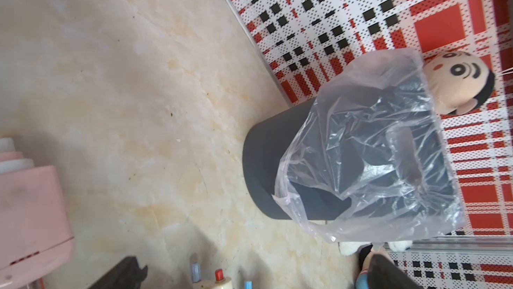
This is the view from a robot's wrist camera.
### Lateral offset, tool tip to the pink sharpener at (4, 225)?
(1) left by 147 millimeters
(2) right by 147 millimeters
1

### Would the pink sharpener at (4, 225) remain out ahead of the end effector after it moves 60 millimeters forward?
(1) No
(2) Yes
1

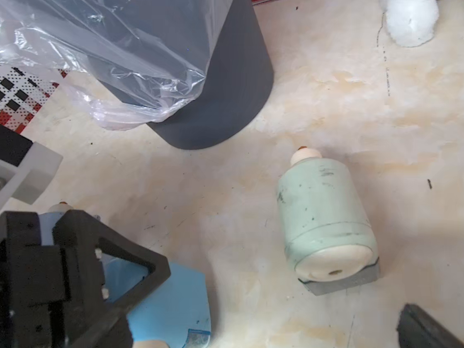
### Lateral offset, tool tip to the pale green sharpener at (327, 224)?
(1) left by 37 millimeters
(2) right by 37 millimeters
2

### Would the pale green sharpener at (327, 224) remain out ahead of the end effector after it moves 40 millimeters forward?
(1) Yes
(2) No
1

